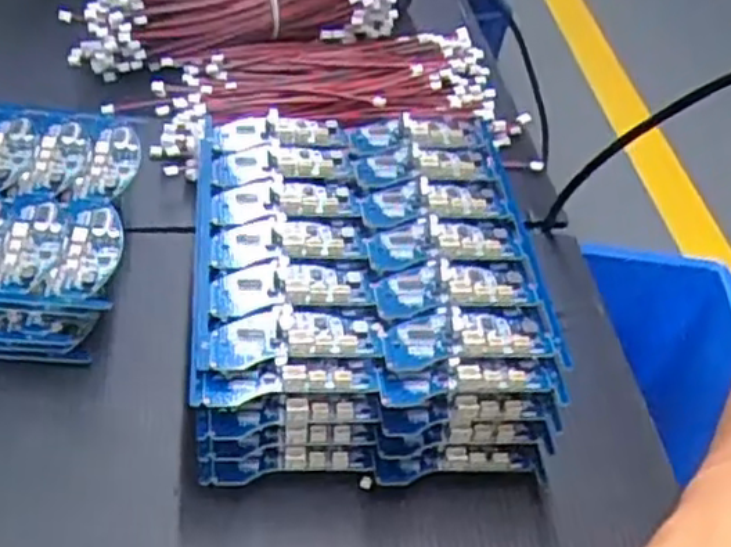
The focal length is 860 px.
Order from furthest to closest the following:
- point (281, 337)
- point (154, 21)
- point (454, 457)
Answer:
point (154, 21), point (454, 457), point (281, 337)

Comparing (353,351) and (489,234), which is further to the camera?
(489,234)

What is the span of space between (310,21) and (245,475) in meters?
0.342

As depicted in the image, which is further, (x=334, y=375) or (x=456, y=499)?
(x=456, y=499)

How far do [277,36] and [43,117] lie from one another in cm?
18.7

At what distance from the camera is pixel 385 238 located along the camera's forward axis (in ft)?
1.219

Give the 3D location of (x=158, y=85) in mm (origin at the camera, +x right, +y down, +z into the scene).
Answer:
(-126, -115, 519)

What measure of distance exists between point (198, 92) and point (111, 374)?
21.1 centimetres

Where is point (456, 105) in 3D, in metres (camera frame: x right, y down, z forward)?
(0.055, -0.103, 0.545)

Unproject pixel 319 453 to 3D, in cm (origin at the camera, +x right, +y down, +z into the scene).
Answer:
(-1.8, 7.2, 34.2)

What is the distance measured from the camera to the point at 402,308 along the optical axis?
0.345 meters

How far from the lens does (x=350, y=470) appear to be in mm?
350

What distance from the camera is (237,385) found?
31.5cm

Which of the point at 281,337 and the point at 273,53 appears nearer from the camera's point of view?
the point at 281,337

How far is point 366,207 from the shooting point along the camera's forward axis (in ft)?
1.261

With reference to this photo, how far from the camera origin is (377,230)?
1.234 ft

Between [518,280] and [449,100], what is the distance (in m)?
0.217

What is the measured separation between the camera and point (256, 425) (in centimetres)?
32.4

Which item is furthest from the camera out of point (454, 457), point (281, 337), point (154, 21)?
point (154, 21)

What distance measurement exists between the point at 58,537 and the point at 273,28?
36.3cm

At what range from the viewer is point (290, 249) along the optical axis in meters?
0.355

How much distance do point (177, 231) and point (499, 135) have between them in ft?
0.673

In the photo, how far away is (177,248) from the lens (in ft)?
1.472
